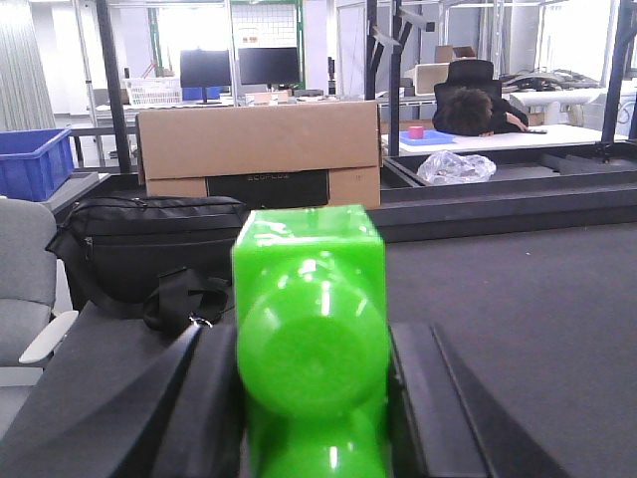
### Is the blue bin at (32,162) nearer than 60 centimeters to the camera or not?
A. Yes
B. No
B

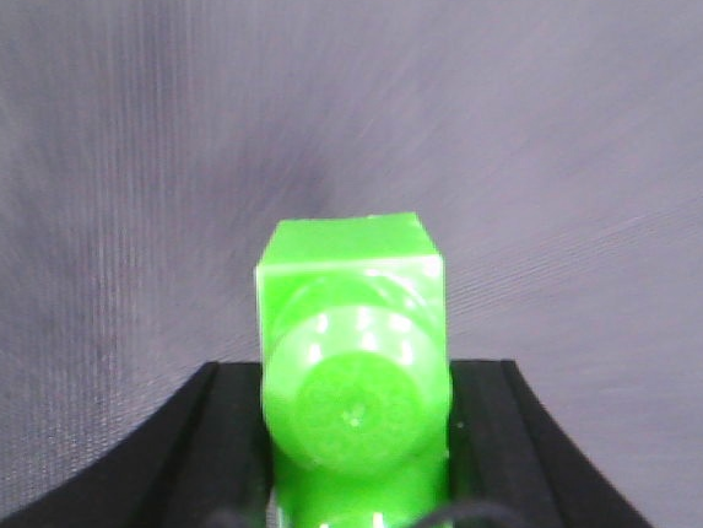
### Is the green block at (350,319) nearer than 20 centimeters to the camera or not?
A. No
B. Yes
B

